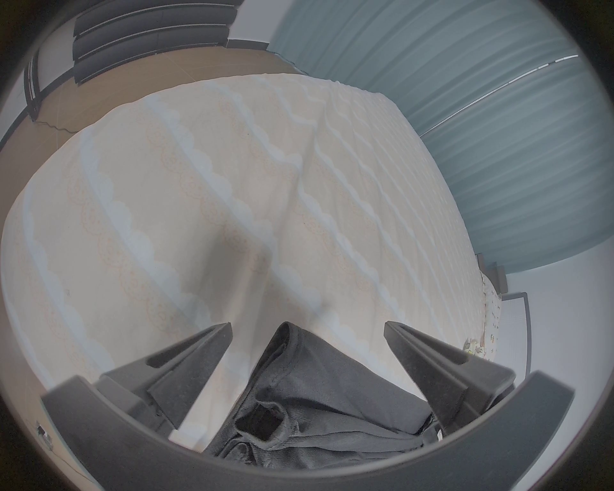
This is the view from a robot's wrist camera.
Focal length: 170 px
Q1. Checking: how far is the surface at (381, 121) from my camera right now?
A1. Estimated at 0.42 m.

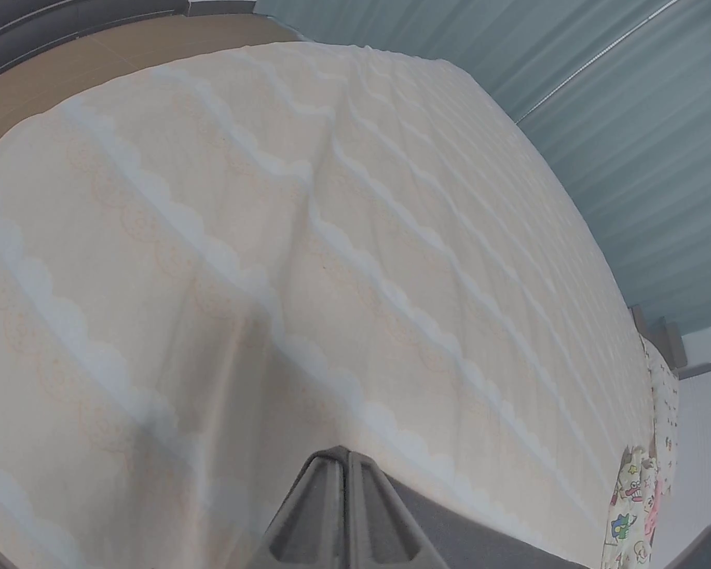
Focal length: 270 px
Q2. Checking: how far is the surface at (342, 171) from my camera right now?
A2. Estimated at 0.21 m.

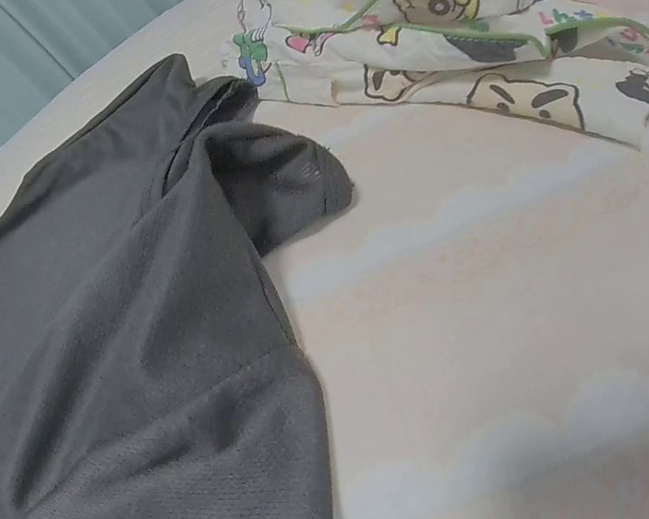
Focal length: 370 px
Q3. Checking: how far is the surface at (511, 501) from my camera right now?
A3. Estimated at 0.07 m.

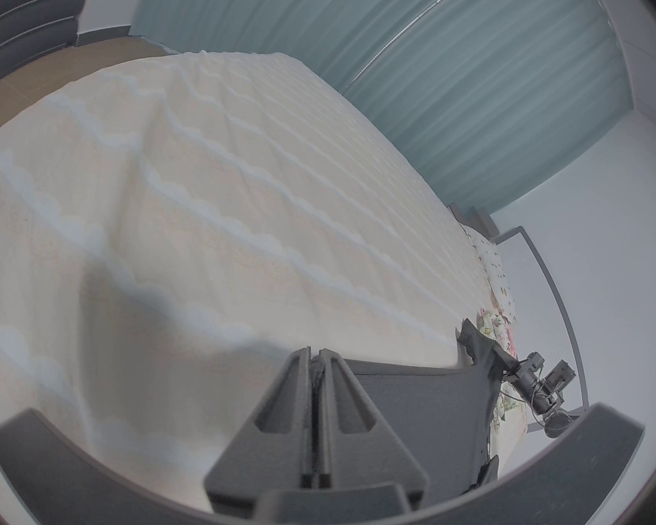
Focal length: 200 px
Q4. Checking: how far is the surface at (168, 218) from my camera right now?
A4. Estimated at 0.12 m.

